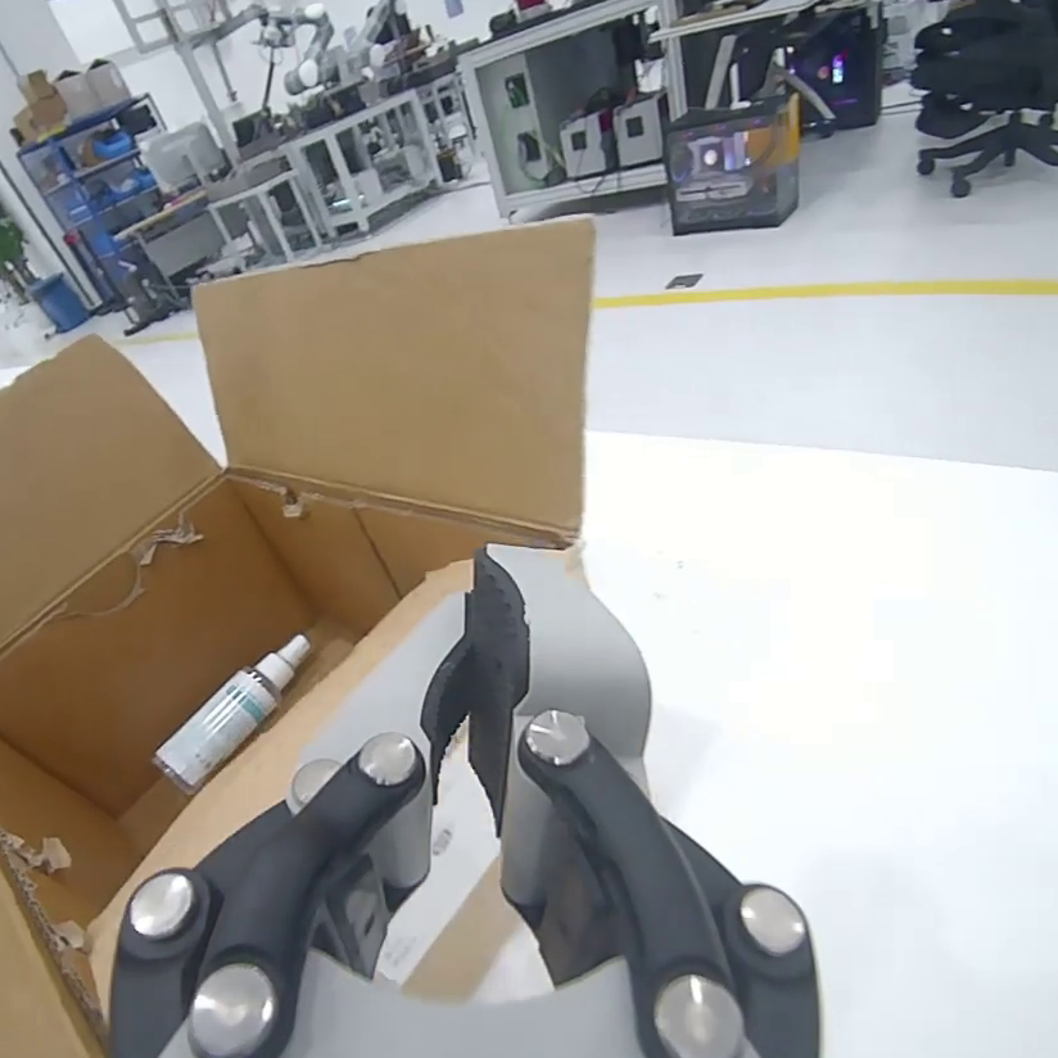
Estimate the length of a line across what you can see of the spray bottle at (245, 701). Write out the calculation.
Real size ≈ 13.4 cm
Endpoints: (170, 777), (307, 640)
Size in the image = sqrt((307 - 170)^2 + (777 - 640)^2) = 194 px
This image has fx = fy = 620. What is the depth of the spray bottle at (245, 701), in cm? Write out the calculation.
Depth = focal length * real size / size in the image = 620 * 13.4 / 194 = 42.8 cm
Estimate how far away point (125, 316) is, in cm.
526.6
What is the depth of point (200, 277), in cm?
504.4
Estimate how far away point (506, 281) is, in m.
0.257
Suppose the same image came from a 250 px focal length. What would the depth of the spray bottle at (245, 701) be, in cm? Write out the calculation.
Depth = focal length * real size / size in the image = 250 * 13.4 / 194 = 17.3 cm
